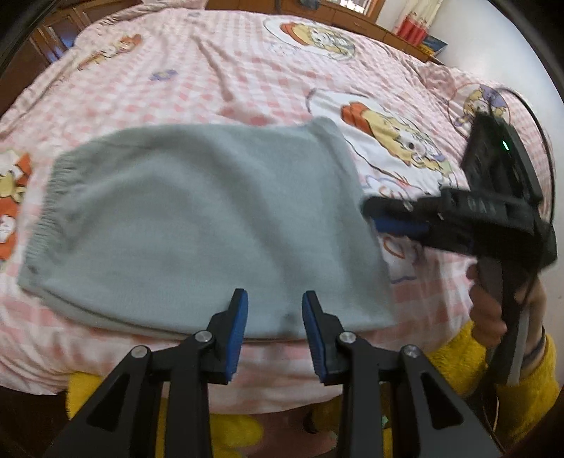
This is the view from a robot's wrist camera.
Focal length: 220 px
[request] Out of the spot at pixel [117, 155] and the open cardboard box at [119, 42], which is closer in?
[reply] No open cardboard box in this image.
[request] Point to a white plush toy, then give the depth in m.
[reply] Not found.
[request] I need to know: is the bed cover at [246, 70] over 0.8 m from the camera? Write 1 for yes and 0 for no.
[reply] 0
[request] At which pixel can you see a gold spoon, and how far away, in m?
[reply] Not found.
